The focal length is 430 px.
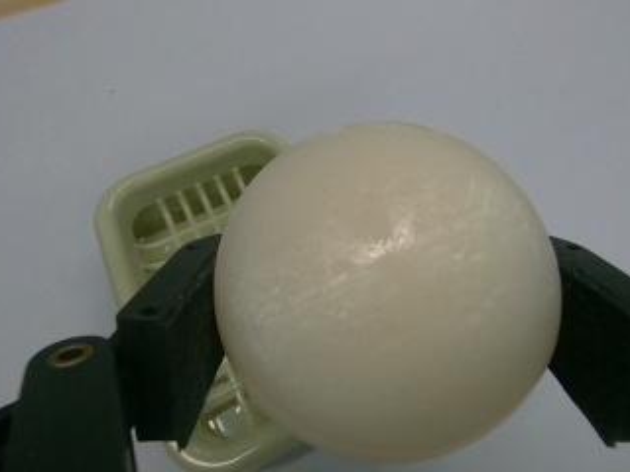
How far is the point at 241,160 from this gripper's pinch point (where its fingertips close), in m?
0.100

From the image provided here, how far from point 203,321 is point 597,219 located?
0.668ft

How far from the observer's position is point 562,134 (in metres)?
0.226

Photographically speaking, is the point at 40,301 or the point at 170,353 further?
the point at 40,301

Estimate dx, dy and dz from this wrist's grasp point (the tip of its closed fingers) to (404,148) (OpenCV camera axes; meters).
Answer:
(0.002, -0.023, -0.040)

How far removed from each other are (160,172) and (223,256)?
0.122 metres

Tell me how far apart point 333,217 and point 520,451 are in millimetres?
148

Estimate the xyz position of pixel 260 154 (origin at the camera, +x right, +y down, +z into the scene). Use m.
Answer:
(-0.024, -0.036, 0.191)

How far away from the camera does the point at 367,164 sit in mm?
71

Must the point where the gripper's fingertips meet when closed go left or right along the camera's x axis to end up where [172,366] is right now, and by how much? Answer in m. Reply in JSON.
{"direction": "left", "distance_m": 0.036}

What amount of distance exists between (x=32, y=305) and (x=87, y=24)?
7.05 inches

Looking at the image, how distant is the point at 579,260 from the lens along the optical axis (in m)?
0.079

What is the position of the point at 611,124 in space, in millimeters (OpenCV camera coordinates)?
(164, -62, 229)

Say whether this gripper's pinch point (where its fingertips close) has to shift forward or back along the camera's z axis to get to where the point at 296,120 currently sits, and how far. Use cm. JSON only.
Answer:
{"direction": "forward", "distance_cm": 11.9}

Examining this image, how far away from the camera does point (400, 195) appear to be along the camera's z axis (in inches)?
2.66

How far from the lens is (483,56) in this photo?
25.2cm

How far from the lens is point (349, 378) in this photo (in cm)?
6.1

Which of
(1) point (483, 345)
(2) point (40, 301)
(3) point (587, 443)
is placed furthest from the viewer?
(2) point (40, 301)

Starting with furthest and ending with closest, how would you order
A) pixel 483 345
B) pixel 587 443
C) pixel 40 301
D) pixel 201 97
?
pixel 201 97
pixel 40 301
pixel 587 443
pixel 483 345

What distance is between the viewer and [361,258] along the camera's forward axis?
6.4 centimetres

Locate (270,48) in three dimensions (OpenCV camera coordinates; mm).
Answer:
(-26, -113, 257)

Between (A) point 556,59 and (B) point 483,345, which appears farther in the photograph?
(A) point 556,59

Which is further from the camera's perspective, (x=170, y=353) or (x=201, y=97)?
(x=201, y=97)

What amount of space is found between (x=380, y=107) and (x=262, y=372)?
199mm

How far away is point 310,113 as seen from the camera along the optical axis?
234 mm

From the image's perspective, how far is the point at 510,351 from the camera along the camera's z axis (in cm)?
6.3
